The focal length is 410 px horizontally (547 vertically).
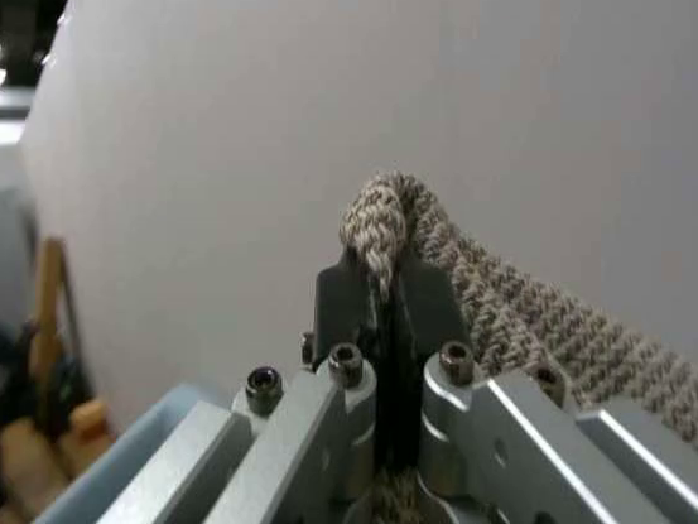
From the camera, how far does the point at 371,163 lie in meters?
0.692

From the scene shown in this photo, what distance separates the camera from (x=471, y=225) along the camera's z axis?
1.876 feet

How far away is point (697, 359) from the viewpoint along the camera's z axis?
416 millimetres

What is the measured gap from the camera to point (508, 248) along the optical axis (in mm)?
539

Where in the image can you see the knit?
(502, 313)
